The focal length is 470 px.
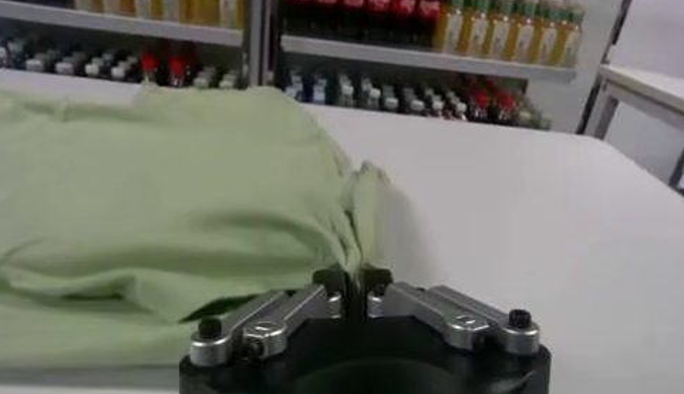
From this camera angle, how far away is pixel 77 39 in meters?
1.463

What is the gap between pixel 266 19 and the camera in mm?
1173

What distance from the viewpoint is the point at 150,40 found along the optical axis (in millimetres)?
1457

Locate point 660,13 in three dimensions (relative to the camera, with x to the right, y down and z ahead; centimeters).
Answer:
(128.2, -73.8, 179.8)

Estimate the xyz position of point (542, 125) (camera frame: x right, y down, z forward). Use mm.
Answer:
(607, -215, 1377)

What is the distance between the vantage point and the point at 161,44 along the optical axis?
4.717 ft

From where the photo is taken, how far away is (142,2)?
48.40 inches

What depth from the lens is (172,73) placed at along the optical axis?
1.311 metres

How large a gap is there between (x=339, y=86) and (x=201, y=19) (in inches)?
16.40

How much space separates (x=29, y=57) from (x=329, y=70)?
841 mm

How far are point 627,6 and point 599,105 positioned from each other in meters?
0.261

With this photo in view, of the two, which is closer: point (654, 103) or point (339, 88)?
point (654, 103)

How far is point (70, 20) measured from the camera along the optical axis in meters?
1.203

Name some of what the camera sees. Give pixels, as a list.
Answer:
- shirt (120, 206)

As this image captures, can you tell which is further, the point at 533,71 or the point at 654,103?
the point at 533,71

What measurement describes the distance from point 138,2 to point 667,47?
198.2 centimetres

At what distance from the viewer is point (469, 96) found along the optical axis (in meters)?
1.439
